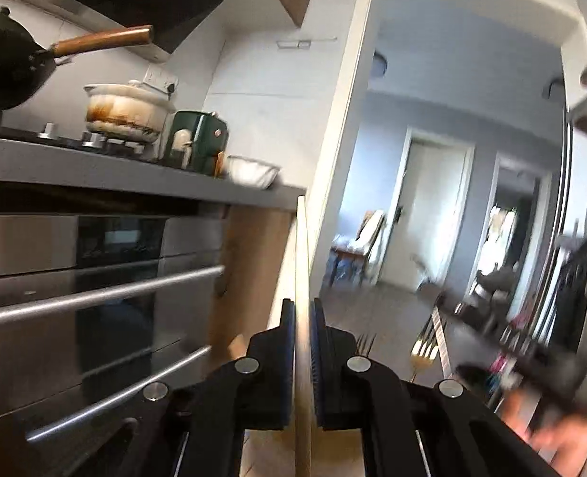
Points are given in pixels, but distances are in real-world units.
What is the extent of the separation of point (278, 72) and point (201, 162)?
1.663 feet

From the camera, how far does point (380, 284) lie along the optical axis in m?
3.70

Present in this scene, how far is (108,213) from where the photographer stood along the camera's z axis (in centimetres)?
40.0

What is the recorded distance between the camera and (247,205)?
77.1cm

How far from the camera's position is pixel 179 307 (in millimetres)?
599

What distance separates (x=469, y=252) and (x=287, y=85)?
322.4 centimetres

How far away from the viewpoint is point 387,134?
11.594ft

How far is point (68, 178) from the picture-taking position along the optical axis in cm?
27.3

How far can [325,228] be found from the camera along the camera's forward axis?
114.4 centimetres

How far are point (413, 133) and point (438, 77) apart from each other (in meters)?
0.85

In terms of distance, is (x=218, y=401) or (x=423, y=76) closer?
(x=218, y=401)

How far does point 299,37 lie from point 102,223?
113.6 cm

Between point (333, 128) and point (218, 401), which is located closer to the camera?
point (218, 401)

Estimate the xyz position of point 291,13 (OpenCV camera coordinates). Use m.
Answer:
(-0.015, -0.935, 0.960)

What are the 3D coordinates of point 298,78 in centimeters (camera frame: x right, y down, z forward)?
(2.0, -65.0, 107.4)

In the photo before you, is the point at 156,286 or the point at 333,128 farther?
the point at 333,128

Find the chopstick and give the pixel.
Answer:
(302,259)

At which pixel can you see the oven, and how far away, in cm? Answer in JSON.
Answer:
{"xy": [79, 307], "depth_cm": 31.3}

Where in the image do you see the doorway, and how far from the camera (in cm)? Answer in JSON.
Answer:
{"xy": [437, 211], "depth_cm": 352.2}

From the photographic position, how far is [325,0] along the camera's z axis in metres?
1.00
